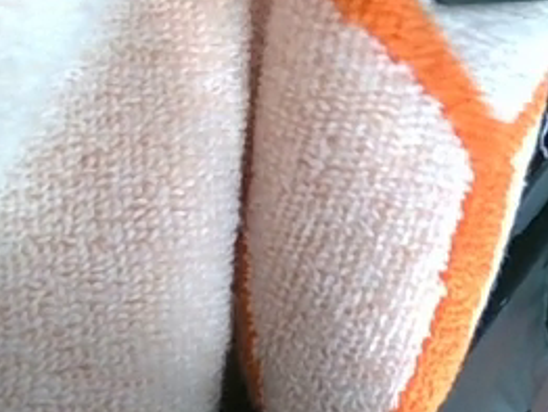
Operator: Would you say the spot at (473,396) sits under 20 centimeters away from the camera? Answer yes or no.
Robot: no
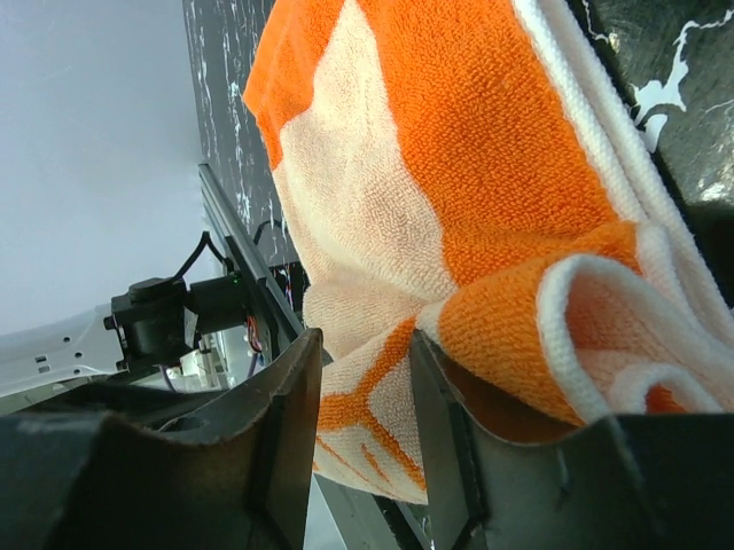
Operator: Would you say the spot at (189,426) sits under 15 centimeters away from the camera? Answer yes or no.
Robot: yes
